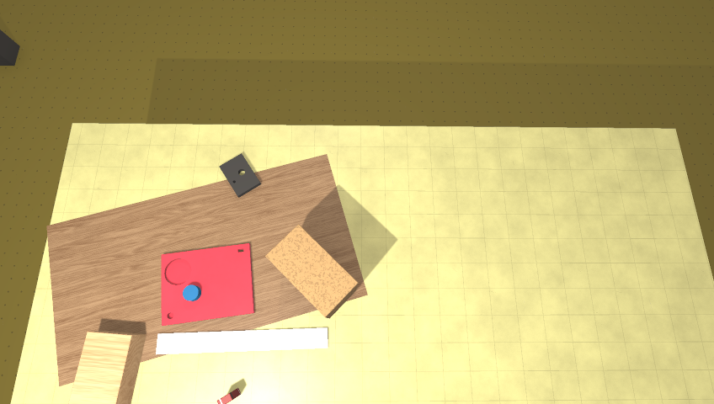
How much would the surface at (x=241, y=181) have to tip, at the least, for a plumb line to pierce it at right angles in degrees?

0

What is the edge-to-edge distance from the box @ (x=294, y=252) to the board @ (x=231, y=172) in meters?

0.15

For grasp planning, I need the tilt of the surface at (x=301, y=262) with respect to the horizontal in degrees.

0

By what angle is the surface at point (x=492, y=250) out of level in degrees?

0

